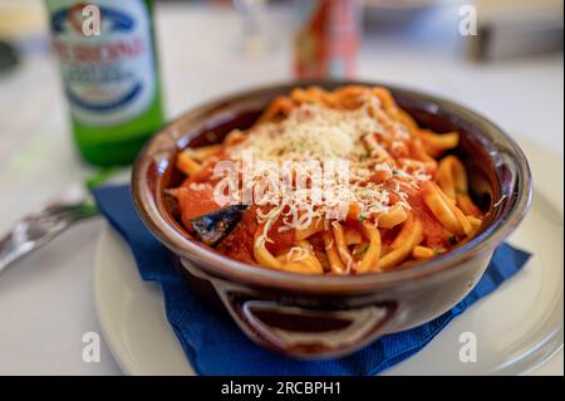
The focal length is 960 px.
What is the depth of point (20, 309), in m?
0.425
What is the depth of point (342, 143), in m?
0.439
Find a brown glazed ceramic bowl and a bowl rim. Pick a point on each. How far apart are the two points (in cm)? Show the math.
Brown glazed ceramic bowl: at (335, 299), depth ≈ 34.6 cm
Bowl rim: at (328, 283), depth ≈ 34.2 cm
Offset across the image ≈ 0.7 cm
Depth offset = 34.6 - 34.2 = 0.4 cm
Distance = √(offset across the image² + depth offset²) = √(0.7² + 0.4²) = 0.8 cm
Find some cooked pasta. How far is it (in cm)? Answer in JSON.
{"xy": [369, 196], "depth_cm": 40.0}
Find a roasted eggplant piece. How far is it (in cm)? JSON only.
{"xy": [217, 224], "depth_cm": 40.0}
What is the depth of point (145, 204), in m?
0.396
